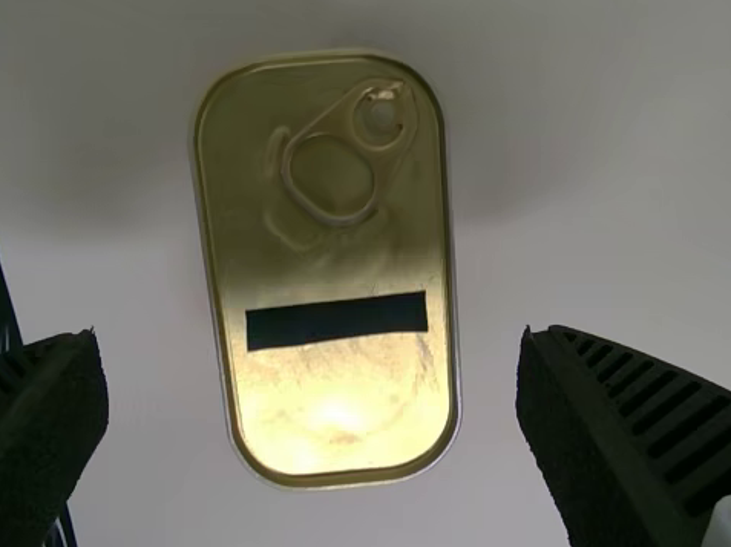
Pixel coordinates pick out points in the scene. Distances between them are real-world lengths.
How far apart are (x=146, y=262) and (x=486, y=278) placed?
0.106 m

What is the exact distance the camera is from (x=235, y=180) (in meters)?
0.134

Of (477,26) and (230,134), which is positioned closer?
(230,134)

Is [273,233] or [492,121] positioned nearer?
[273,233]

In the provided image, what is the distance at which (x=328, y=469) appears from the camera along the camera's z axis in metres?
0.147

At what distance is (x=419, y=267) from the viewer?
141 millimetres

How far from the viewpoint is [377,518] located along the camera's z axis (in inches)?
8.08

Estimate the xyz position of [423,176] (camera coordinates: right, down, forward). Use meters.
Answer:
(0.013, -0.021, 0.136)

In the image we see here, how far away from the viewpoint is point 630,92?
185 mm

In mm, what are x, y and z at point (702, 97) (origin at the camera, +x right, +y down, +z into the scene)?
(103, -54, 187)

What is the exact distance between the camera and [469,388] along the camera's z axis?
0.199m

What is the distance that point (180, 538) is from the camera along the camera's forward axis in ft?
0.659

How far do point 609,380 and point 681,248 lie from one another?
0.121 metres

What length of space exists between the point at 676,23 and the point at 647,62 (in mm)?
13

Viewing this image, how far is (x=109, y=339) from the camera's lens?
186 millimetres

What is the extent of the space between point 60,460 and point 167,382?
98mm

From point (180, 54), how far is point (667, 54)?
14.3 centimetres

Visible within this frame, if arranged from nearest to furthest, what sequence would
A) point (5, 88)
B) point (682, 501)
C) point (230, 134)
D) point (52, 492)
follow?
point (682, 501) < point (52, 492) < point (230, 134) < point (5, 88)

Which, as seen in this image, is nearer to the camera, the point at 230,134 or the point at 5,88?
the point at 230,134

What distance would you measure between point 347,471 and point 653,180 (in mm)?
130

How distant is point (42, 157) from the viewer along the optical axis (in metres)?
0.175

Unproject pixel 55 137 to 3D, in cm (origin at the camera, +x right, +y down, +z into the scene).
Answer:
(-9.0, -3.9, 17.4)

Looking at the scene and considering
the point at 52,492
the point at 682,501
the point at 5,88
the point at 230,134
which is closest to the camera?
the point at 682,501
